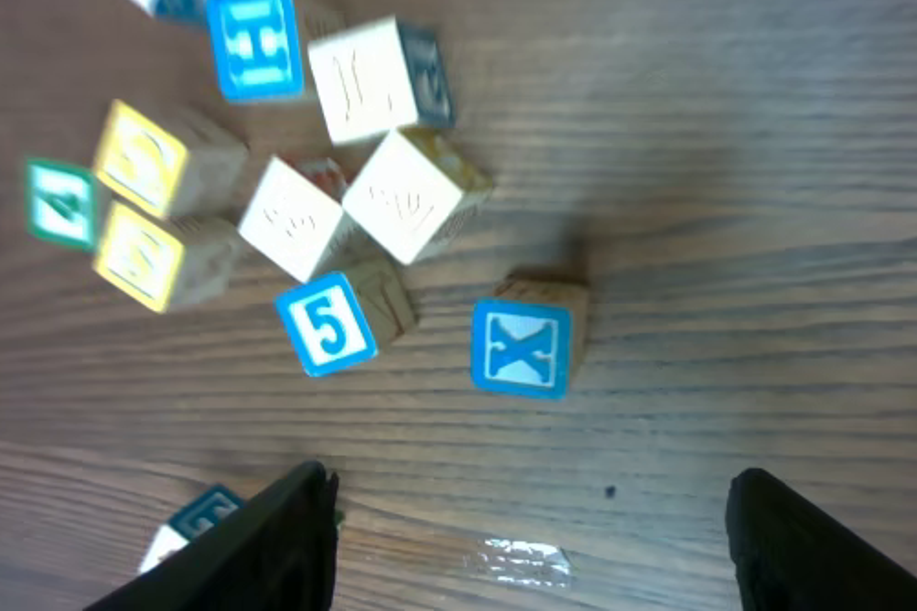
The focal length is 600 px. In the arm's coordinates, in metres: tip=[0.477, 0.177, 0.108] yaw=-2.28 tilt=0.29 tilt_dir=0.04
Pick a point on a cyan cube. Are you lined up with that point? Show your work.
Cyan cube: pixel (533, 319)
Where the gripper would land: (614, 310)
Offset right in the picture ~ -0.021 m
Offset up in the picture ~ 0.006 m
Picture right, in the arm's axes = (cos(yaw), sin(yaw)) = (cos(-2.28), sin(-2.28)) = (-0.651, -0.759)
Picture up, in the arm's axes = (-sin(yaw), cos(yaw)) = (0.759, -0.651)
Move = offset right * picture right + offset up * picture up = -0.021 * (-0.651, -0.759) + 0.006 * (0.759, -0.651) = (0.018, 0.012) m
Target = tip + move = (0.477, 0.177) + (0.018, 0.012) = (0.495, 0.189) m
Distance to move = sqrt(0.018**2 + 0.012**2) = 0.022 m
Lined up (within 0.02 m)? 0.022 >= 0.02, so no
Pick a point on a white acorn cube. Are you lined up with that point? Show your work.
White acorn cube: pixel (377, 68)
Where the gripper would land: (614, 310)
Offset right in the picture ~ -0.068 m
Offset up in the picture ~ 0.078 m
Picture right, in the arm's axes = (cos(yaw), sin(yaw)) = (cos(-2.28), sin(-2.28)) = (-0.651, -0.759)
Picture up, in the arm's axes = (-sin(yaw), cos(yaw)) = (0.759, -0.651)
Move = offset right * picture right + offset up * picture up = -0.068 * (-0.651, -0.759) + 0.078 * (0.759, -0.651) = (0.103, 0.001) m
Target = tip + move = (0.477, 0.177) + (0.103, 0.001) = (0.580, 0.178) m
Distance to move = sqrt(0.103**2 + 0.001**2) = 0.103 m
Lined up (within 0.02 m)? 0.103 >= 0.02, so no
